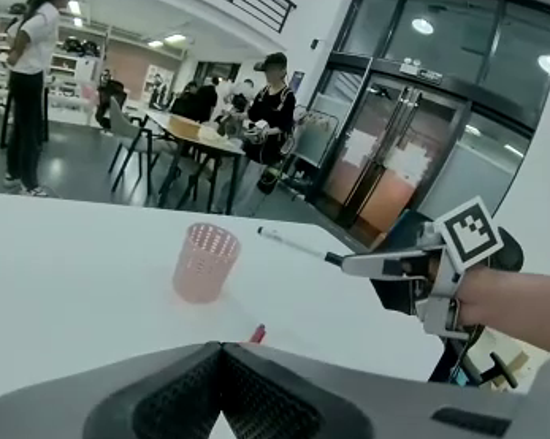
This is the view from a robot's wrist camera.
The estimated distance from the spot at pixel <382, 34> to the reddish pen at <259, 335> is 16.5 ft.
The camera is separated from the spot at pixel <382, 34> by 11.6 ft.
The distance between the lens and the reddish pen at <259, 335> is 1.1 ft.
From the lens, the spot at pixel <121, 183> is about 6.6 ft away.
The camera's distance to the spot at pixel <389, 224> comes out to 11.5 ft.
Along the camera's viewing axis, the spot at pixel <281, 230> is 2.5 ft out.
